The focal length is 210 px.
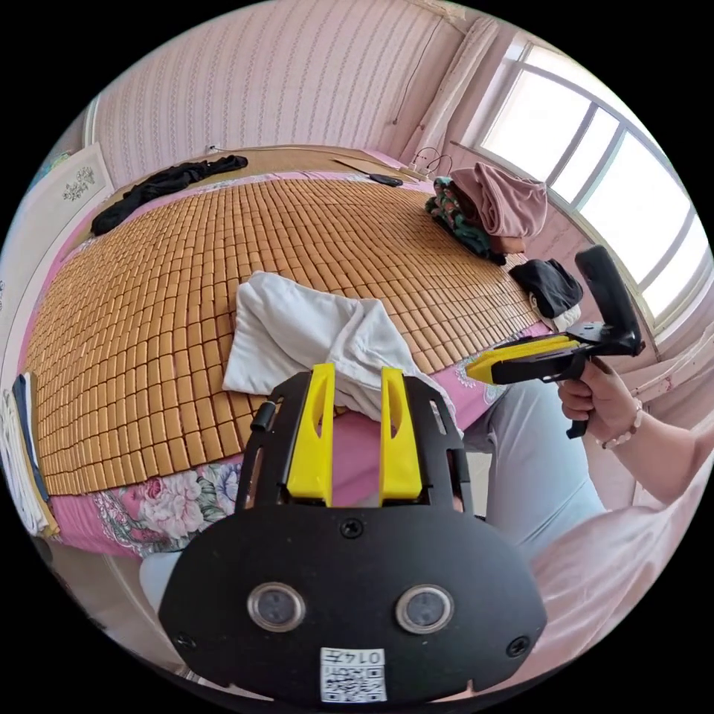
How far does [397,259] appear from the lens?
47.4 cm

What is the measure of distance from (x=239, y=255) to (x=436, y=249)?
54.0cm

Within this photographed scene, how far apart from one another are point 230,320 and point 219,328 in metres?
0.022

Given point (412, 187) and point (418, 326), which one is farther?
point (412, 187)

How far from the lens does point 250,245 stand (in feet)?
1.301

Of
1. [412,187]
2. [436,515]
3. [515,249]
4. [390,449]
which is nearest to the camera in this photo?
[436,515]

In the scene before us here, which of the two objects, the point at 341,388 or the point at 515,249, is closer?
the point at 341,388

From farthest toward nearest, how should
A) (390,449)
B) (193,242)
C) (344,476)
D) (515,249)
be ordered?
(515,249)
(193,242)
(344,476)
(390,449)

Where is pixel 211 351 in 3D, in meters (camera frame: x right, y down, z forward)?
(-0.224, -0.019, 0.270)

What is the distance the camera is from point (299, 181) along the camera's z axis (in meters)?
0.622

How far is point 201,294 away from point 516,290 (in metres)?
0.905

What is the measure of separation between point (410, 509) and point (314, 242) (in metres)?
0.532

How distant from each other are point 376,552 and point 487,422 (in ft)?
1.612

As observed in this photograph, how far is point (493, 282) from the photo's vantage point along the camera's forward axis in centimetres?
56.7

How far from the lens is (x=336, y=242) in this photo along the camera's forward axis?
464 mm

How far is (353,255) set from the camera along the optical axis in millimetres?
449

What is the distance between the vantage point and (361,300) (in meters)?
0.357

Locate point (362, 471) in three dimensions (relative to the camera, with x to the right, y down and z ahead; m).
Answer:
(0.003, 0.142, 0.259)

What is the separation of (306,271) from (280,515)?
422mm

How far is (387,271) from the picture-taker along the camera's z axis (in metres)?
0.441

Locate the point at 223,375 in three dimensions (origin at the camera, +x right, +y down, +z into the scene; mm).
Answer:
(-194, 17, 261)

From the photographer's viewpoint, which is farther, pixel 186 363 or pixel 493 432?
pixel 493 432

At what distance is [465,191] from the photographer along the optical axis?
490mm
